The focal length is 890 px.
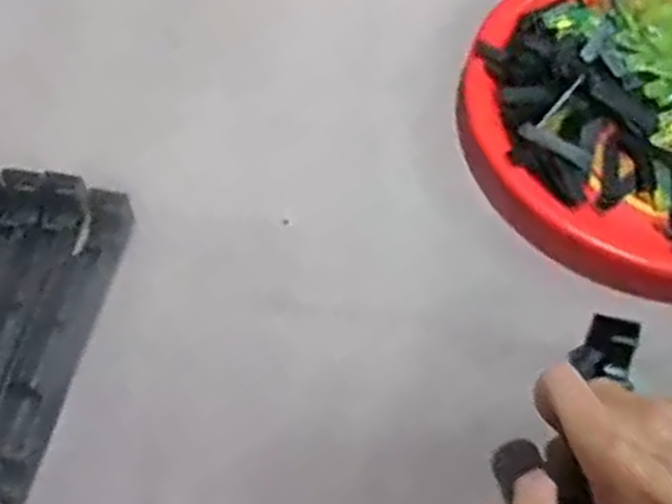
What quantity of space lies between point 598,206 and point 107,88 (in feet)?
1.211

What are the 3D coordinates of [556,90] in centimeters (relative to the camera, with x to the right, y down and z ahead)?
(14.2, -10.5, 58.0)

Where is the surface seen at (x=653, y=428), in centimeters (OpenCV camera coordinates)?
(13.1, 7.2, 37.2)

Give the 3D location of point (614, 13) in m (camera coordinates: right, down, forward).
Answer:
(0.189, -0.163, 0.609)

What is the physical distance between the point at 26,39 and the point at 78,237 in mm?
230

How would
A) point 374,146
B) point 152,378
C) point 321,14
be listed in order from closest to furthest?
point 152,378 → point 374,146 → point 321,14

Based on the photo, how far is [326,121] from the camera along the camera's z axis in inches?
23.59

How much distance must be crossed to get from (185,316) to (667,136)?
1.054ft

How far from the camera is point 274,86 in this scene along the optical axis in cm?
63.2

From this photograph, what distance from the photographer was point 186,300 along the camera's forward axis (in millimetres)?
520

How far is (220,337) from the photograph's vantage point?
0.519m

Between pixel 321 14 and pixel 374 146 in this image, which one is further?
pixel 321 14

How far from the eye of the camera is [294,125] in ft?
1.962

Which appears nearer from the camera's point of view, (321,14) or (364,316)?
(364,316)

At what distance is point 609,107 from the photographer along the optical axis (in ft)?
1.877

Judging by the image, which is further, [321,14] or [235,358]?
[321,14]

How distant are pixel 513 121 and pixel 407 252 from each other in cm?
11.3

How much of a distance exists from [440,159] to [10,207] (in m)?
0.264

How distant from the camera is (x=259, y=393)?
51.3 centimetres

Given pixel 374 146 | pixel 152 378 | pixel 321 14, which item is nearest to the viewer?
pixel 152 378

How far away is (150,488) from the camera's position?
474mm

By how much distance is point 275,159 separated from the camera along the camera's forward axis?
22.49 inches

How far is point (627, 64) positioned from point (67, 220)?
0.371 metres
